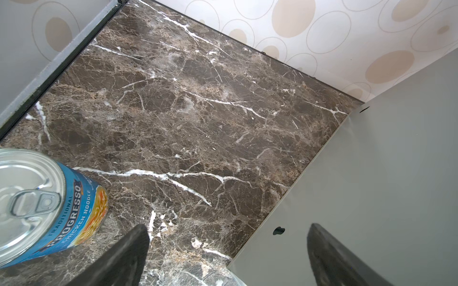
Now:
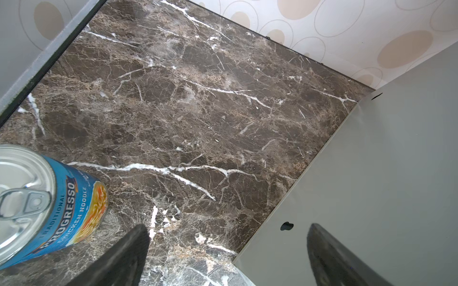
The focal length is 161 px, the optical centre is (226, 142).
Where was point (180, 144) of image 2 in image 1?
[178, 151]
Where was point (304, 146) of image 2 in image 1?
[297, 155]
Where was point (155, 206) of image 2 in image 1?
[153, 211]
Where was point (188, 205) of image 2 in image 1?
[185, 210]
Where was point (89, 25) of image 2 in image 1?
[96, 39]
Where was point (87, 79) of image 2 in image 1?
[92, 89]
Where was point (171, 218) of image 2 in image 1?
[168, 222]
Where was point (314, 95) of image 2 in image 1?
[306, 107]
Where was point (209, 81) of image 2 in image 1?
[207, 93]
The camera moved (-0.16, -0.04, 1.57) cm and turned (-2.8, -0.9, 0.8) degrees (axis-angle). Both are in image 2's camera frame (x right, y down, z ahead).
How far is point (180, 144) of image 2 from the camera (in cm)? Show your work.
In image 1: (178, 151)
Lens distortion: small
Without the rotation = (178, 151) rotated by (2.8, 0.9, -0.8) degrees = (181, 144)
Parallax in x = 181 − 180 = 1 px, too small to triangulate
Estimated depth ≈ 27.6 cm
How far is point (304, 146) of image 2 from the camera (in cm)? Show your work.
In image 1: (297, 155)
Lens distortion: small
Without the rotation = (297, 155) rotated by (2.8, 0.9, -0.8) degrees = (300, 146)
Parallax in x = 300 − 304 = -4 px, too small to triangulate
Estimated depth ≈ 35.4 cm
